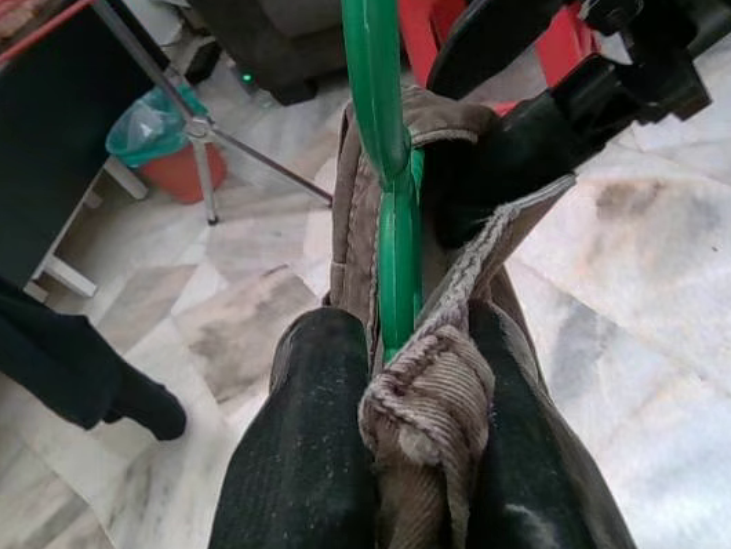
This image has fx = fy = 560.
**Give me the depth of the spot at pixel (602, 384). No need to be exact. Say it as you would aloud.**
Eighty-six centimetres.

**Pick the nearer of the spot at pixel (39, 345) and the spot at pixel (164, 515).**
The spot at pixel (39, 345).

**I want the depth gap: how far behind the spot at pixel (319, 328) is the spot at pixel (706, 411)? No need to be exact. Say it as you would aloud.**
Seventy centimetres.

**the depth at the spot at pixel (639, 378)? No need to be exact. Say it as you would aloud.**
Eighty-four centimetres.

